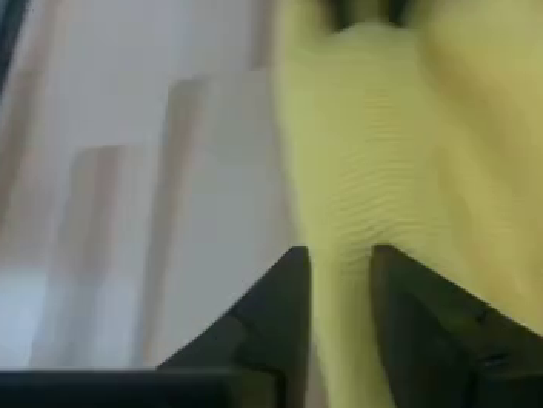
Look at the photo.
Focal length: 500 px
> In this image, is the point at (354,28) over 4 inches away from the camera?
Yes
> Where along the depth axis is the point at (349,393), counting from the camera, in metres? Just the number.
0.113
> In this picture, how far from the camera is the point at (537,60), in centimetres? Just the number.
14.4
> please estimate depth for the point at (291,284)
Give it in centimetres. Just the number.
8.4
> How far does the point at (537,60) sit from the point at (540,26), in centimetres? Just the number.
1.3
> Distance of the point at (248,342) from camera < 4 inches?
Yes
